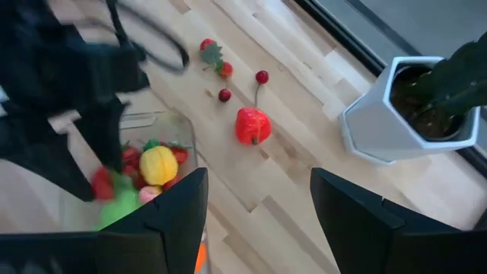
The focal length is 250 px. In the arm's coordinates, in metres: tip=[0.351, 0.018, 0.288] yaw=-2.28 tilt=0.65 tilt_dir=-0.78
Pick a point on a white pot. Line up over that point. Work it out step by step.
White pot: at (396, 114)
Spot straight below the gripper: (239, 199)
Offset right in the picture ≈ 0.190 m
Offset up in the picture ≈ 0.098 m
Picture right, in the arm's axes = (cos(yaw), sin(yaw)) = (cos(-2.28), sin(-2.28)) = (-0.651, -0.759)
Picture up, in the arm's axes = (-sin(yaw), cos(yaw)) = (0.759, -0.651)
Move = offset right × picture right + offset up × picture up = 0.190 × (-0.651, -0.759) + 0.098 × (0.759, -0.651) = (-0.049, -0.208) m
Goal = tip + move = (0.351, 0.018) + (-0.049, -0.208) = (0.302, -0.190) m
Length of the move = √((-0.049)² + (-0.208)²) = 0.214 m
Lined up before moving (within 0.02 m)? 0.214 ≥ 0.02, so no
